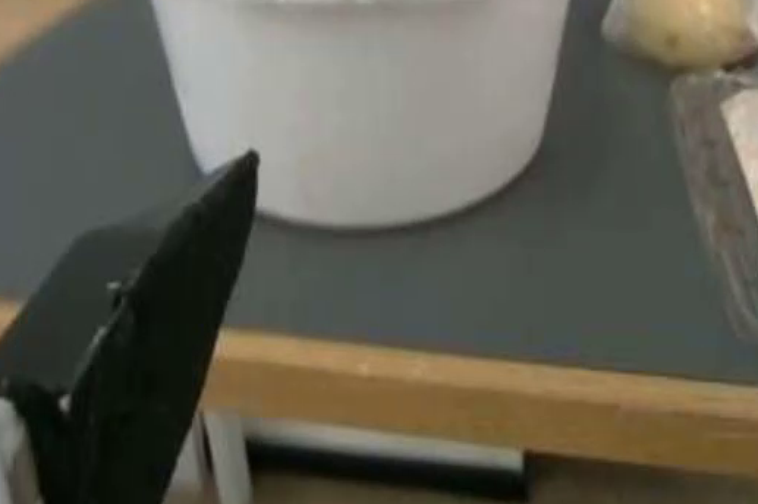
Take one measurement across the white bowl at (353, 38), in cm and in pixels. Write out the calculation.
True span ≈ 17.4 cm
Edge pixels: (162, 38), (560, 38)
Span in the image = 560 − 162 = 398 px
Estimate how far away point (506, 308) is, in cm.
28.1
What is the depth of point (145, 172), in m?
0.345
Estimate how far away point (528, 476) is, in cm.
130.0
